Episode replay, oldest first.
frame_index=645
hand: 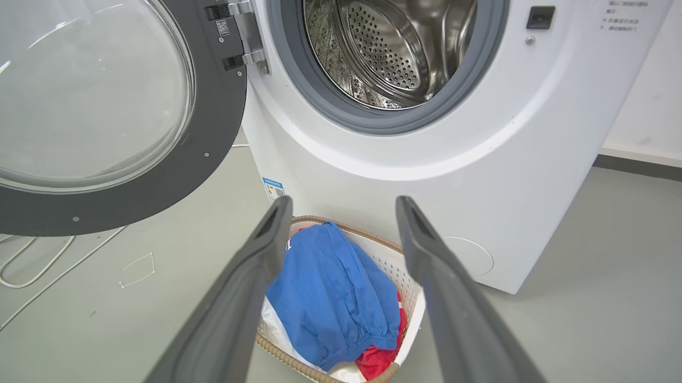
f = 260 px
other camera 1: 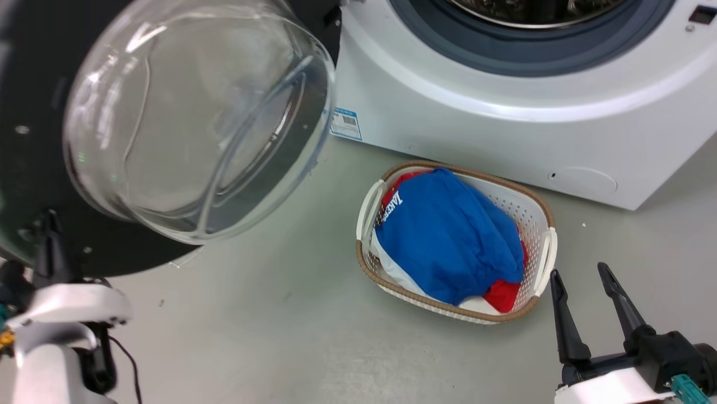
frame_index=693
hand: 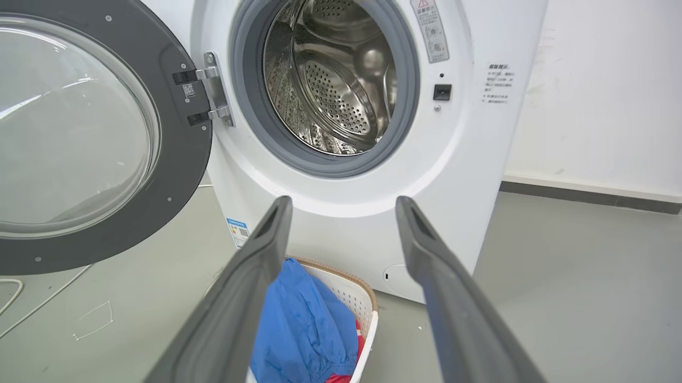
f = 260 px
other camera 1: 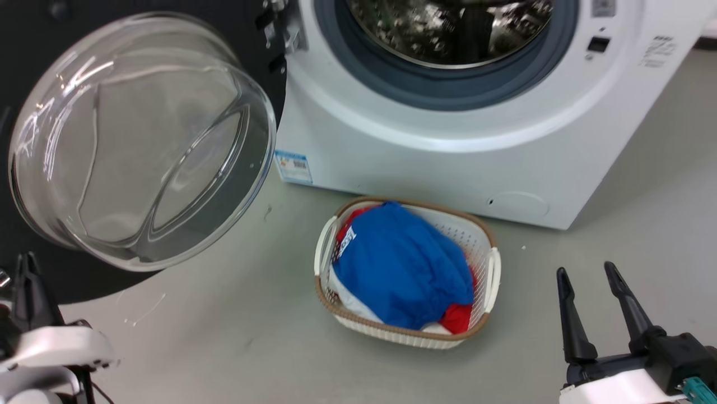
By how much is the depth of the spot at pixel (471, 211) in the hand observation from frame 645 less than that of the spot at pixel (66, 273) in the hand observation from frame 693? 35 cm.
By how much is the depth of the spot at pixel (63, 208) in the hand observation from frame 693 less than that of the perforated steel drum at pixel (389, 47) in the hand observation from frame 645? 31 cm.
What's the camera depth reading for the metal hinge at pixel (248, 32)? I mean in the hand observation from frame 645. 44 cm.
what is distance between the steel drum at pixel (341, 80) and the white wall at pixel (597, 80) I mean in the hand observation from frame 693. 72 cm.
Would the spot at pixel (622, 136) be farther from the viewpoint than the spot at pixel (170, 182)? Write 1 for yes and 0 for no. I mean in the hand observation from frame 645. 1
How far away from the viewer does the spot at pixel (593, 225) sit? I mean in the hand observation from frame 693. 78 cm.
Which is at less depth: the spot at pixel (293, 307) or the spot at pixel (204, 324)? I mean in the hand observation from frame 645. The spot at pixel (204, 324).
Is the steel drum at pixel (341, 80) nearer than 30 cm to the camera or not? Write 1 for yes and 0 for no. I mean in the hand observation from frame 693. 0
